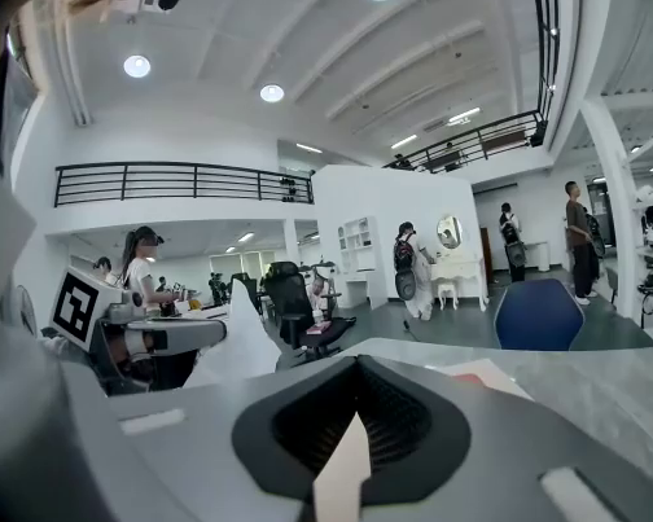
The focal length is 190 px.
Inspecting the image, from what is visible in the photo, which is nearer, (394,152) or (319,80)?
(319,80)

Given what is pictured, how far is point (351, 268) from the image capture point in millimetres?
4530

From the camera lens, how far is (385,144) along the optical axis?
7742 mm

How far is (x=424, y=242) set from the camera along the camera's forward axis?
3.234 m

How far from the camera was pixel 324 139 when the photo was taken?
639.8 cm

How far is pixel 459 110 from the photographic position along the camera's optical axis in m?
5.073

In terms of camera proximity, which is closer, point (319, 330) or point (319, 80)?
point (319, 330)

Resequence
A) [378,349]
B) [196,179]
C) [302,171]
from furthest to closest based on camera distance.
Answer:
[302,171] → [196,179] → [378,349]

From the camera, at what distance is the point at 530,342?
0.579 m

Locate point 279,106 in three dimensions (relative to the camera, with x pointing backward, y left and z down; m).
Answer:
(-5.239, 1.633, -4.781)

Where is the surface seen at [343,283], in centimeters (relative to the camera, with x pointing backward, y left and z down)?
(-421.0, -37.2, 47.7)

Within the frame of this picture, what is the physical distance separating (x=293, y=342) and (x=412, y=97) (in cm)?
755.4

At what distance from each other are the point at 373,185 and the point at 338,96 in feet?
13.070

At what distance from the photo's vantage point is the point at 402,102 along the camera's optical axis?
5.202 m

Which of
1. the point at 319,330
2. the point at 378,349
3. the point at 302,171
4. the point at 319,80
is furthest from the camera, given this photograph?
the point at 302,171

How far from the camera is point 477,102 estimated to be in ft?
14.816

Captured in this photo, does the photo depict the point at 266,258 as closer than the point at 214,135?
No

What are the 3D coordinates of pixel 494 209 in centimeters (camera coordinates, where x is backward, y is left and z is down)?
(-366.8, -407.2, -130.9)

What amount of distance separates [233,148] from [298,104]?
2817 mm

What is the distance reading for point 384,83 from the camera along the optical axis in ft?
14.998

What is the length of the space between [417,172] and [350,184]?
1.675 m

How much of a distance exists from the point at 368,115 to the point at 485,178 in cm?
495.6

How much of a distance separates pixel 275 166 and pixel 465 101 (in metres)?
6.911
